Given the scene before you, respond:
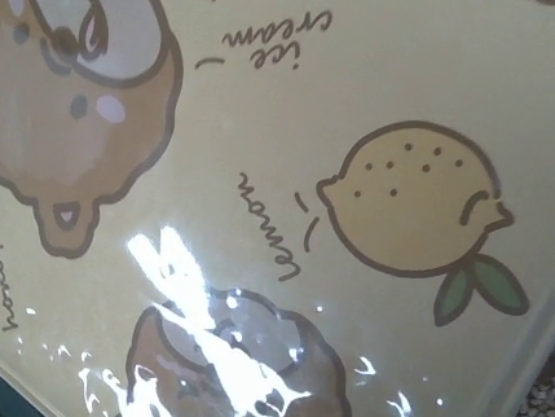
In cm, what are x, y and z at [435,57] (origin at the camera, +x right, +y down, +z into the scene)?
(2.9, -2.8, 10.6)

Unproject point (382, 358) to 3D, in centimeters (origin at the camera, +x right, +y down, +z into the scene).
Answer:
(2.0, 2.9, 10.6)

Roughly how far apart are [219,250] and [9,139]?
0.07 m

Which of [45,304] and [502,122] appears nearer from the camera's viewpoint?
[502,122]

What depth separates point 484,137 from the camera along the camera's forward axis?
102mm

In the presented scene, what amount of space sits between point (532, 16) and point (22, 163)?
0.413 feet

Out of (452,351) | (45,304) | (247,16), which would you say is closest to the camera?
(452,351)

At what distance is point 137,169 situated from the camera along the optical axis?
0.13m

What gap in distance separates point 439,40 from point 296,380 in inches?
2.81

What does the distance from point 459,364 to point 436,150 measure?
0.04m

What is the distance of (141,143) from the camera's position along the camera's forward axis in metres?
0.13

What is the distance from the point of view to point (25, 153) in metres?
0.15

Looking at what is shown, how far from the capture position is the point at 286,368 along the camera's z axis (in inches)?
4.50

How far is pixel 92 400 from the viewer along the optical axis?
0.13m

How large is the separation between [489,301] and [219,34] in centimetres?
7.8

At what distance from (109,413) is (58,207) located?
0.177 ft

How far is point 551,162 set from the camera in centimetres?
9.7

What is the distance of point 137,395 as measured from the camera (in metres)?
0.13

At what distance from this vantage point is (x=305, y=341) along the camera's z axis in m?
0.11

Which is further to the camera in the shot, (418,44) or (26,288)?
(26,288)

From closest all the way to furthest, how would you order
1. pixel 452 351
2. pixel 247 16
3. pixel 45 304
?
1. pixel 452 351
2. pixel 247 16
3. pixel 45 304

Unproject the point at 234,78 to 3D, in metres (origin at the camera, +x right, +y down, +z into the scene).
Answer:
(-0.009, -0.028, 0.123)
